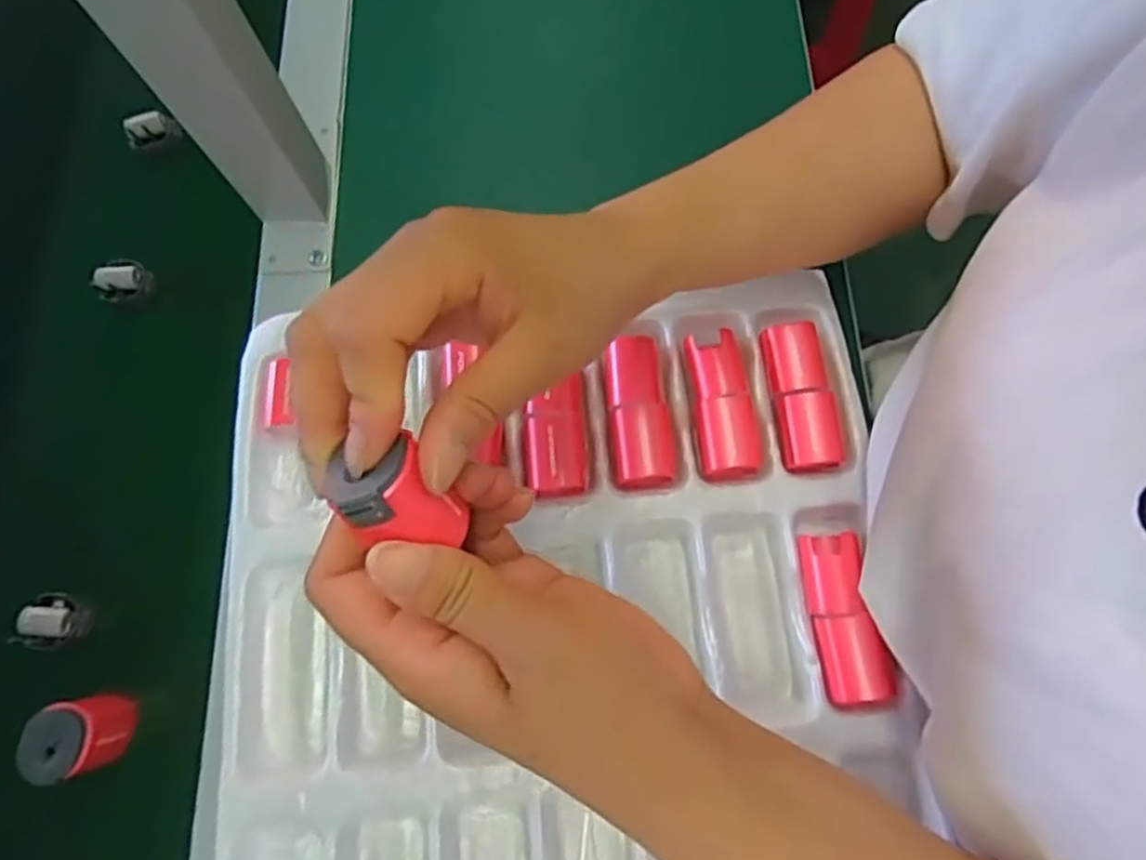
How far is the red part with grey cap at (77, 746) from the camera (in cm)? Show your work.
Endpoints: (14, 759), (139, 713)
True size ≈ 5.9 cm
Size in pixels = √((139 − 14)² + (759 − 713)²) = 133 px
Focal length ≈ 740 px
Distance from the camera = focal length × true size / size in pixels = 740 × 5.9 / 133 = 32.8 cm
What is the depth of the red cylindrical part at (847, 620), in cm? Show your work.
Endpoints: (827, 533), (867, 709)
True size ≈ 8.5 cm
Size in pixels = √((867 − 827)² + (709 − 533)²) = 180 px
Distance from the camera = focal length × true size / size in pixels = 740 × 8.5 / 180 = 34.9 cm
